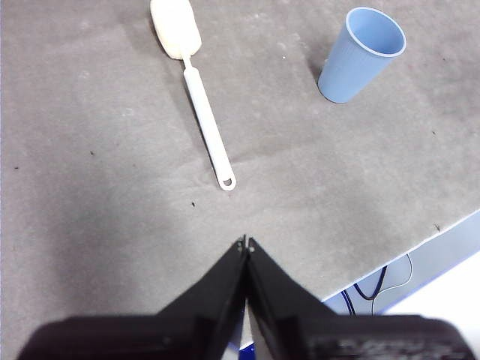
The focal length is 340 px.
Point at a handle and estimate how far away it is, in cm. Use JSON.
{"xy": [227, 181], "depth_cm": 40.1}
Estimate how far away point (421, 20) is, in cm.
65.6
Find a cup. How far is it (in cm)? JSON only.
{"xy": [370, 40], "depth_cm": 46.5}
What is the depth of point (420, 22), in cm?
65.4
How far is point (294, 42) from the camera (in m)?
0.539
